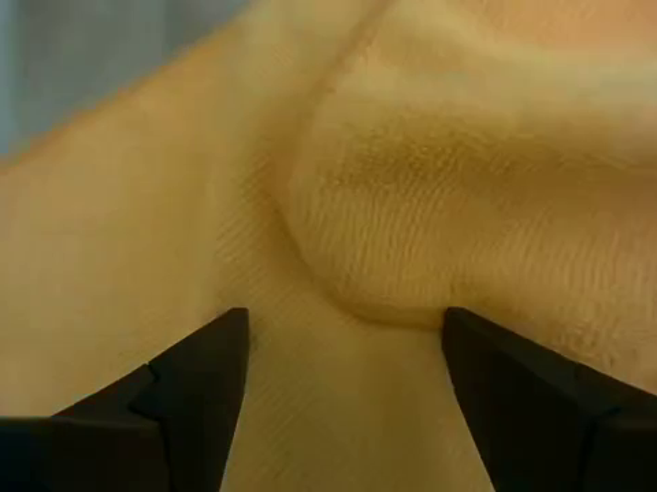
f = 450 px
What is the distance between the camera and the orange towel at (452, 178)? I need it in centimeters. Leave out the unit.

10.6

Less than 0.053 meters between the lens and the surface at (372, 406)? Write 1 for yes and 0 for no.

0

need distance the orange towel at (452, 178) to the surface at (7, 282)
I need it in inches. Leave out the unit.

4.5

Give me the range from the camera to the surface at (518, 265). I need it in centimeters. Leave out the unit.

10.6

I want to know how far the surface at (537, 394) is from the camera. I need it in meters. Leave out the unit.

0.072

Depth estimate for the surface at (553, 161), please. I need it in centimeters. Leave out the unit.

10.3

